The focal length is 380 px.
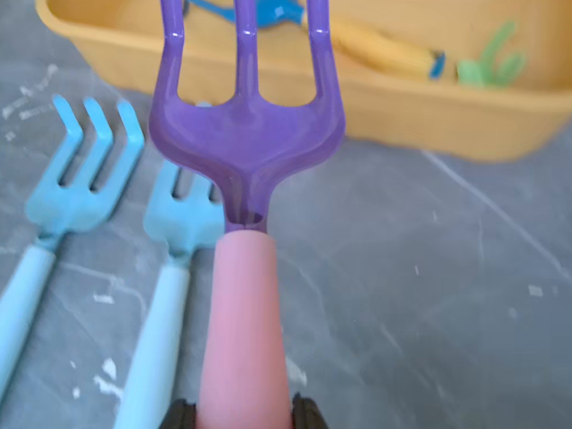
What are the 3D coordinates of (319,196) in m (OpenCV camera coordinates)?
(0.020, -0.011, 0.251)

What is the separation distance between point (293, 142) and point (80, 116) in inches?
9.46

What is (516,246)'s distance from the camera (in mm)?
235

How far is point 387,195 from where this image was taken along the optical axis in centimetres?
25.0

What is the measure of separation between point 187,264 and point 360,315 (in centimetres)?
10.2

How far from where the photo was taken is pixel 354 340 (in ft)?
0.70

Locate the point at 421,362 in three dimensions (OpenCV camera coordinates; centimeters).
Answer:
(6.7, 7.0, 21.0)

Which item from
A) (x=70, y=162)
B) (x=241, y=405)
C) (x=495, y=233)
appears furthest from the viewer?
(x=70, y=162)

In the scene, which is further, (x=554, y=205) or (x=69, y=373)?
(x=554, y=205)

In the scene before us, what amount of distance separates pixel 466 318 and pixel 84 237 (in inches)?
9.18

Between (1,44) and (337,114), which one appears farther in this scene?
(1,44)

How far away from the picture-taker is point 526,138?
21.7 centimetres

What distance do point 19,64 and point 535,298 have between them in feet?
1.38

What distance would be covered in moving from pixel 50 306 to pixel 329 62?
8.41 inches

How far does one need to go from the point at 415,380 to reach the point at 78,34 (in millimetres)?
268

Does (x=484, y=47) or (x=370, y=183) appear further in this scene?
(x=484, y=47)

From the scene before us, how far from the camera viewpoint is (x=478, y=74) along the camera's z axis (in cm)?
27.1

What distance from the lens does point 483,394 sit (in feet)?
0.67

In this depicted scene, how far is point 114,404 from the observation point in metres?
0.20

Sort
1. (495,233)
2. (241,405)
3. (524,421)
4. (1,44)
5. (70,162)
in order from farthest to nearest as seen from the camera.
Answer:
(1,44), (70,162), (495,233), (524,421), (241,405)

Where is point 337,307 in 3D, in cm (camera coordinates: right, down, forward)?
(2.7, 4.8, 22.2)

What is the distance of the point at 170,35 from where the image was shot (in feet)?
0.45

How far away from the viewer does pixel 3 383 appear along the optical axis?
19.9 centimetres
